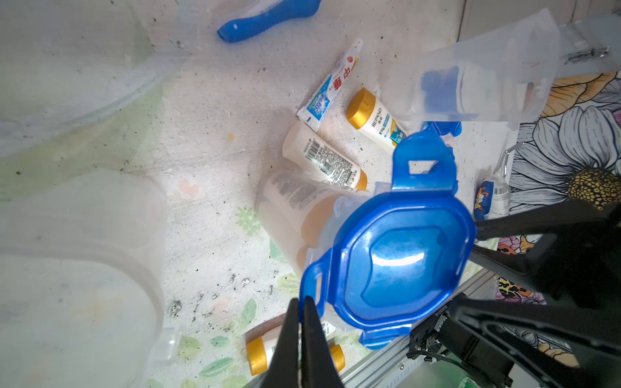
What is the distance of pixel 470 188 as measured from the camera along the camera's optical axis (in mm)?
448

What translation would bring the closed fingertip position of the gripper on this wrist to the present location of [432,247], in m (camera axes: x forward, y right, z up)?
(0.023, 0.070, 0.020)

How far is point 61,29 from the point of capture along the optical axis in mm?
142

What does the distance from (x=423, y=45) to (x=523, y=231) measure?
10.27 inches

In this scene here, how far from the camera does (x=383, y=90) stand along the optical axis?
11.09 inches

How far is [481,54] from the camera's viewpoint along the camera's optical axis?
7.35 inches

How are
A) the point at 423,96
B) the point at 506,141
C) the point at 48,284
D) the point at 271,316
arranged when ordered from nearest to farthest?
the point at 48,284 → the point at 423,96 → the point at 271,316 → the point at 506,141

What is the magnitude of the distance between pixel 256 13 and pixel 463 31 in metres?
0.323

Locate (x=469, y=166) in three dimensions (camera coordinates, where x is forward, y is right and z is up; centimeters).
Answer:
(42.8, 32.8, 3.9)

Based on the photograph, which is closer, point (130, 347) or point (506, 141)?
point (130, 347)

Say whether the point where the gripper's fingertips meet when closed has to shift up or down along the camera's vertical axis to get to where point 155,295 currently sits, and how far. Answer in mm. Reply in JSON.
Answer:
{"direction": "down", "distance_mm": 43}

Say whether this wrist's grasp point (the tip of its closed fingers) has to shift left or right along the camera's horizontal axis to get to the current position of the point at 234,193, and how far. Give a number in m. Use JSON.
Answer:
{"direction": "left", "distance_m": 0.069}

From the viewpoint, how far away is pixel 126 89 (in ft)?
0.535

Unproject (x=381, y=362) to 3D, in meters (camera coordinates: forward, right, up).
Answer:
(0.415, 0.148, -0.313)

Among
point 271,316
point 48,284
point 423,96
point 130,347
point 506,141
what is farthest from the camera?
point 506,141

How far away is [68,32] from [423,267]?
0.262 m

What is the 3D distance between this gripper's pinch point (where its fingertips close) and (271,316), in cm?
20.4

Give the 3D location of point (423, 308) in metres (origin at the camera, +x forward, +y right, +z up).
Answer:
(0.130, 0.072, -0.068)

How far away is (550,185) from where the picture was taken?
51.5 cm

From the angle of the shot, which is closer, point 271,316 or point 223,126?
point 223,126

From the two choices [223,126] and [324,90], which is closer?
[223,126]

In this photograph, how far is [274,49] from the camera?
0.207 m

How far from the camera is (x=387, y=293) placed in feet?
0.388

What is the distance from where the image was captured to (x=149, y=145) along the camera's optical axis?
0.176 metres

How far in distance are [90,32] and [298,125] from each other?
163 mm

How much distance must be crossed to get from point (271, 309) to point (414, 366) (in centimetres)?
42.8

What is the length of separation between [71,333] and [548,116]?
0.852 m
